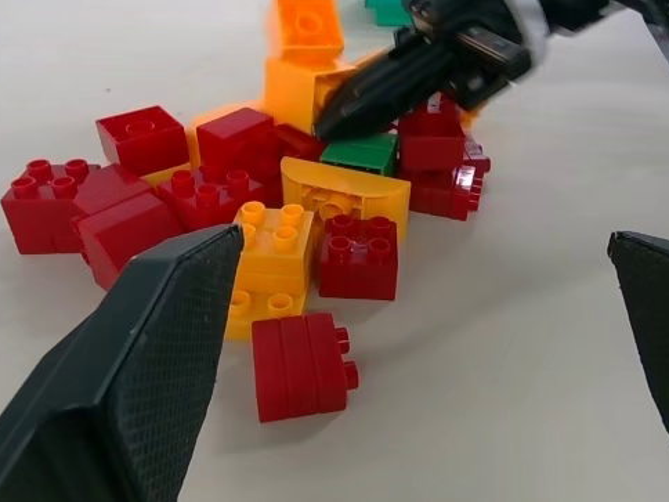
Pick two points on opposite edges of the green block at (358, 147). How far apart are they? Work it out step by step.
True size ≈ 2.8 cm
Opposite edges: (334, 142), (395, 155)
Size in the image = √((395 - 334)² + (155 - 142)²) = 62 px
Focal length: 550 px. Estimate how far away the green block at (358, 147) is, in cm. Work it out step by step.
Depth = focal length · true size / size in the image = 550 · 2.8 / 62 = 24.8 cm
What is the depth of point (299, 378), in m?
0.151
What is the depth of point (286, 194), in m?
0.222
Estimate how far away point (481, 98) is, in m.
0.258
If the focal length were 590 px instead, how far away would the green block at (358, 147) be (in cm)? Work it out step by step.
Depth = focal length · true size / size in the image = 590 · 2.8 / 62 = 26.6 cm
